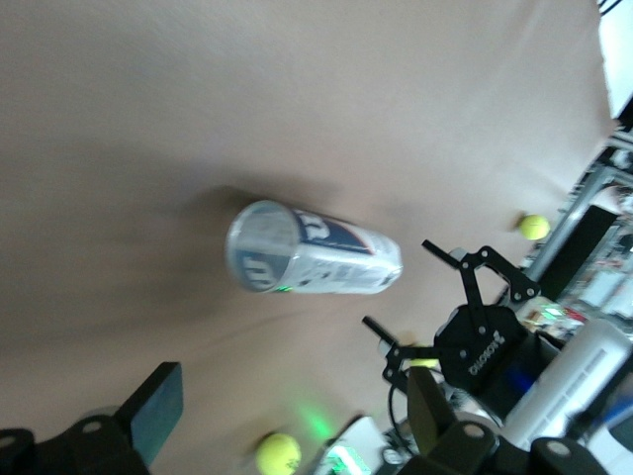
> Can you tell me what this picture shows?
It shows a labelled cylindrical container lying on a plain beige surface, with yellow-green balls and black robotic parts around it.
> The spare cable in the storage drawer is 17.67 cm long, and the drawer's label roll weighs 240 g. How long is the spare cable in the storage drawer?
The spare cable is 17.67 cm long.
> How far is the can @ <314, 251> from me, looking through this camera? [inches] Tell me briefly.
Estimated at 11.5 inches.
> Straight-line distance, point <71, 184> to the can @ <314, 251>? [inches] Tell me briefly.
6.4 inches or so.
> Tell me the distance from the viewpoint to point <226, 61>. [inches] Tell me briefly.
Roughly 9.8 inches from the viewpoint.
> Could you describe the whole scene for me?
A cylindrical container with a blue and white label lies on its side on a wide beige surface. Black mechanical fingers come in from the lower edge, and another black gripper with a whitish arm is at the right. A few yellow-green balls are scattered about, and there is a green glow near the bottom and a cluttered background at the upper right.
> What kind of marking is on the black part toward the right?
It has small, pale lettering on it.
